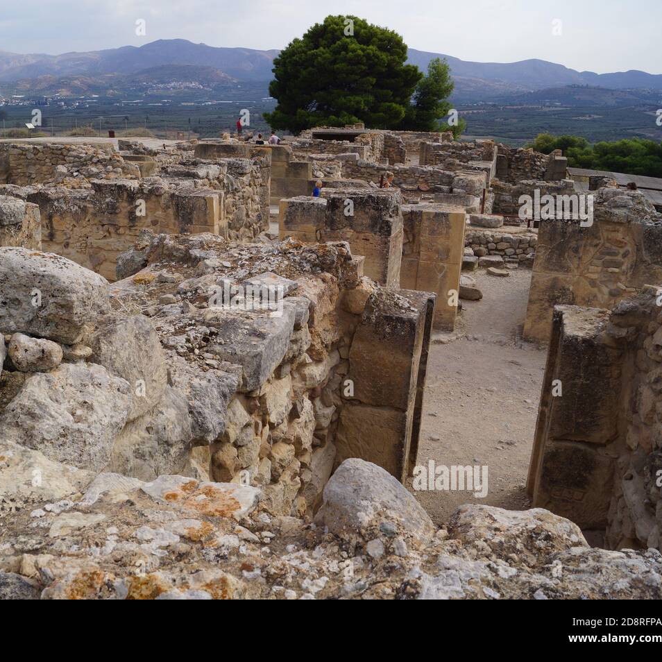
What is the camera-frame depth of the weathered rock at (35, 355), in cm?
295.5
